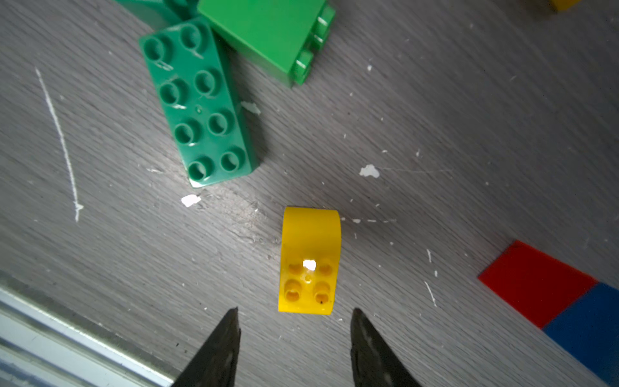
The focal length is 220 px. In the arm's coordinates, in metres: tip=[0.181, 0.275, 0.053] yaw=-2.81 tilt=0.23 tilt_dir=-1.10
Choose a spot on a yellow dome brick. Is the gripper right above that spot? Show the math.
Yellow dome brick: pixel (309, 261)
Going straight down, the gripper lands at: (301, 288)
Offset right in the picture ≈ 0.005 m
Offset up in the picture ≈ 0.014 m
Picture right, in the arm's axes = (cos(yaw), sin(yaw)) = (cos(-2.81), sin(-2.81)) = (-0.946, -0.326)
Picture up, in the arm's axes = (-sin(yaw), cos(yaw)) = (0.326, -0.946)
Move = offset right * picture right + offset up * picture up = 0.005 * (-0.946, -0.326) + 0.014 * (0.326, -0.946) = (0.000, -0.015) m
Target = tip + move = (0.181, 0.275) + (0.000, -0.015) = (0.181, 0.260) m
Distance to move = sqrt(0.000^2 + (-0.015)^2) = 0.015 m
Lined up (within 0.02 m)? 0.015 < 0.02, so yes
